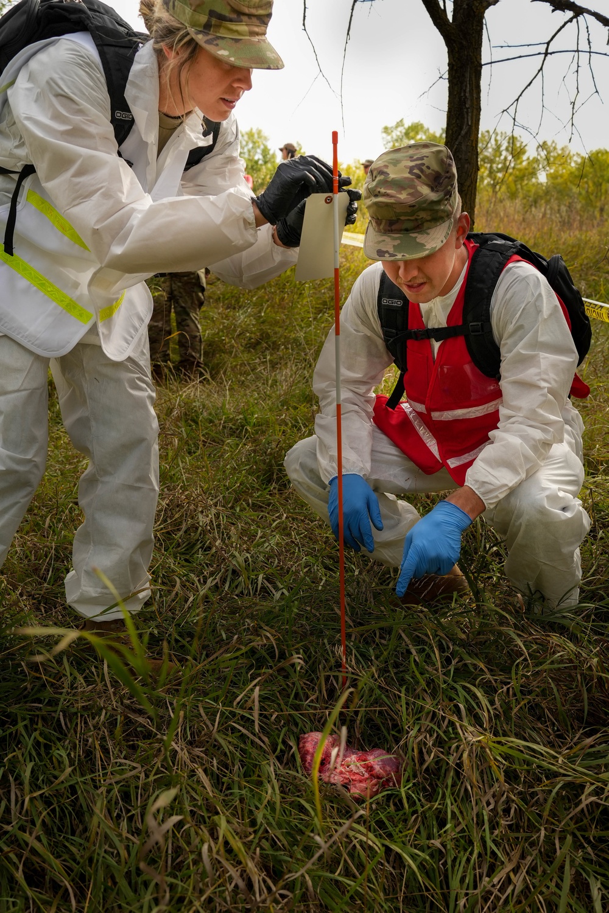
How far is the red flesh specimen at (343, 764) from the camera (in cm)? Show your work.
Edge pixels: (298, 750), (399, 783)
Physical size ≈ 25.9 cm
Size in pixels = √((399 − 298)² + (783 − 750)²) = 106 px
Focal length ≈ 770 px
Distance from the camera = focal length × physical size ÷ size in pixels = 770 × 25.9 ÷ 106 = 188.1 cm
